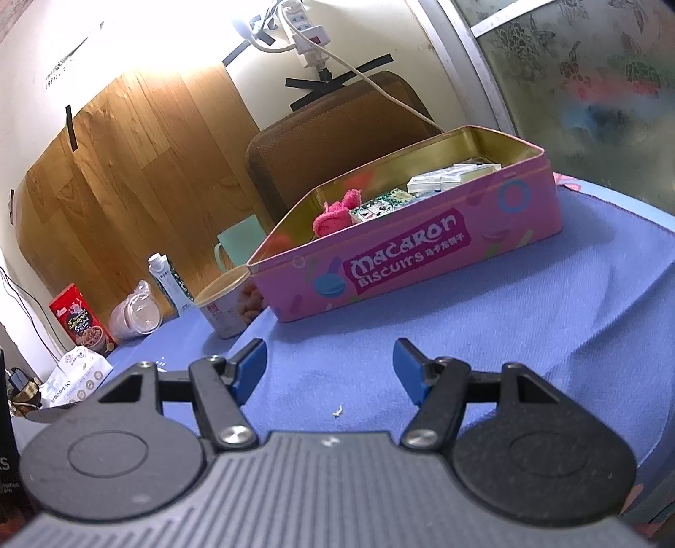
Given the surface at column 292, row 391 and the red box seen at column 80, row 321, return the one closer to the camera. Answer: surface at column 292, row 391
